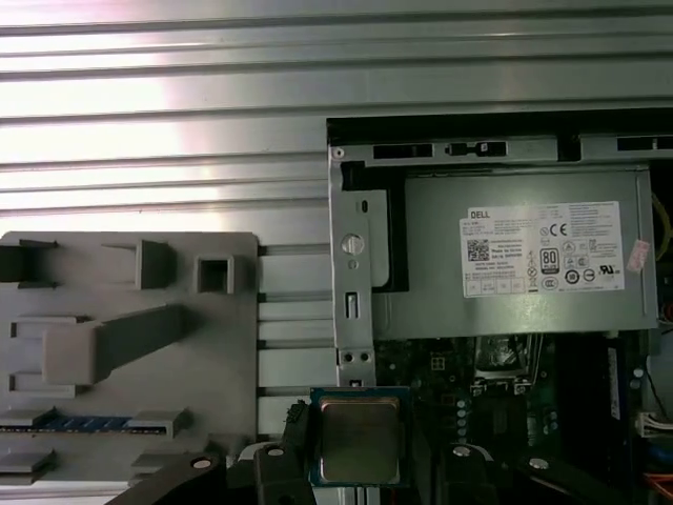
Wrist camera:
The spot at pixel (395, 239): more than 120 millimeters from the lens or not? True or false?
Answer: true
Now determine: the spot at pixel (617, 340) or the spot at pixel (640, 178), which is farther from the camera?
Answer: the spot at pixel (617, 340)
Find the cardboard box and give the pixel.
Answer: no cardboard box in view
